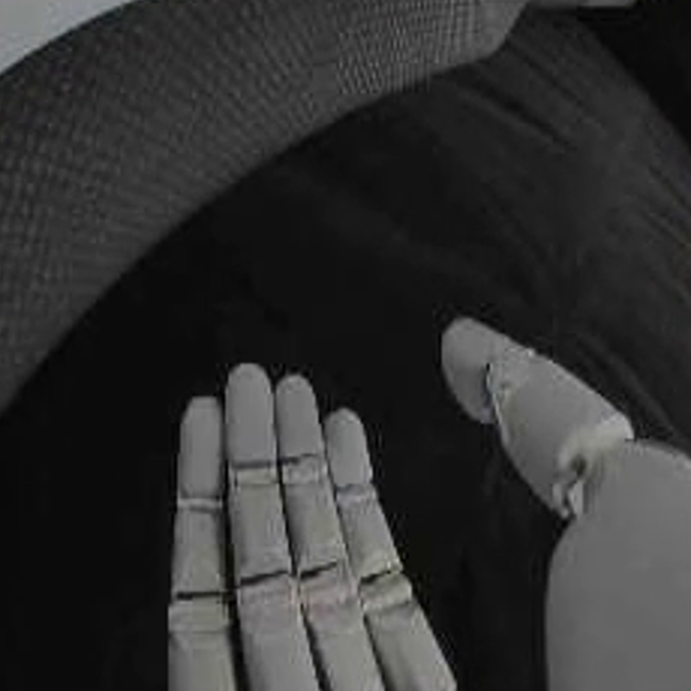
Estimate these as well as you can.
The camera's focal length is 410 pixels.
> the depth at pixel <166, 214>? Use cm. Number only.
29.9
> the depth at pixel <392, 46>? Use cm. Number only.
41.7
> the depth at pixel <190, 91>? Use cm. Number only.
24.8
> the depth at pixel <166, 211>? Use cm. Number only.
29.7
